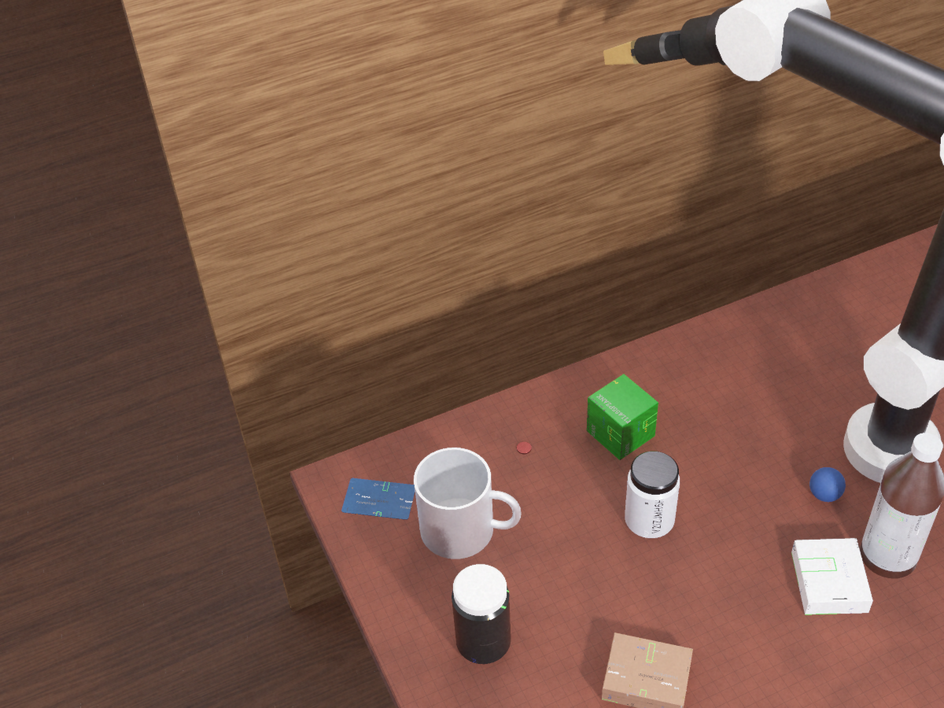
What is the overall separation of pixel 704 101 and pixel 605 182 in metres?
0.195

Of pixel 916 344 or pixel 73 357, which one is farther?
pixel 73 357

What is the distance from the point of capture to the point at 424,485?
1530 mm

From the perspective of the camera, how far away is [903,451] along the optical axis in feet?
5.109

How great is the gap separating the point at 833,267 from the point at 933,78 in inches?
23.84

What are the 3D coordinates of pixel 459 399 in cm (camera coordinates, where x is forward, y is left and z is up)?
(218.6, 2.1, -7.8)

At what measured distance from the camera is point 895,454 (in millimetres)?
1561

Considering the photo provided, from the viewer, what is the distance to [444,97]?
1.727 meters

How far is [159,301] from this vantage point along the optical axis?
9.820 ft

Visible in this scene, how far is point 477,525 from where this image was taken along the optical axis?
1.493 metres

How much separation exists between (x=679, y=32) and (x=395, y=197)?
0.494m

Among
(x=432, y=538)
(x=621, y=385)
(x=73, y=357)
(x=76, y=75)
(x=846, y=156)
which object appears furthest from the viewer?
(x=76, y=75)

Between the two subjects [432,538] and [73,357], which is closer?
[432,538]

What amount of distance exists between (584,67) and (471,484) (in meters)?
0.642

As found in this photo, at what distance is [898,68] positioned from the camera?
128.4cm

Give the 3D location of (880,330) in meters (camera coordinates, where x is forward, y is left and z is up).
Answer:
(1.753, -0.568, 0.032)

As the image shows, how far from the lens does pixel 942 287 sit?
1.352m
